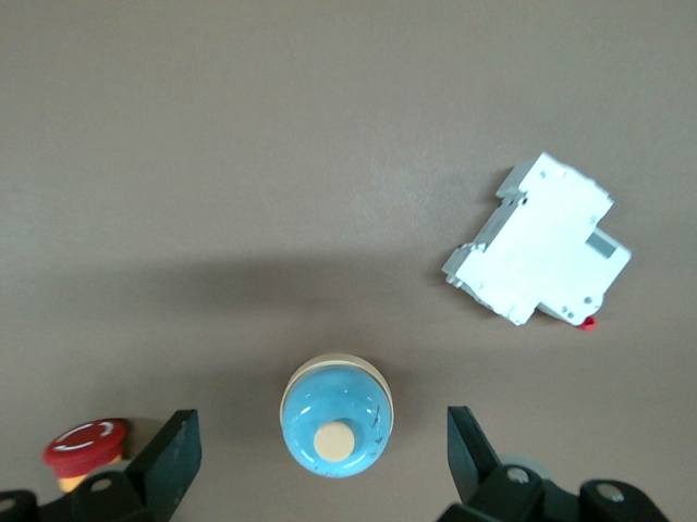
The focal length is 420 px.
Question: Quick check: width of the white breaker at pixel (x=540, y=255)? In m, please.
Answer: 0.066 meters

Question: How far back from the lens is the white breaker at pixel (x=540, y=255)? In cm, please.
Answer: 20.4 centimeters

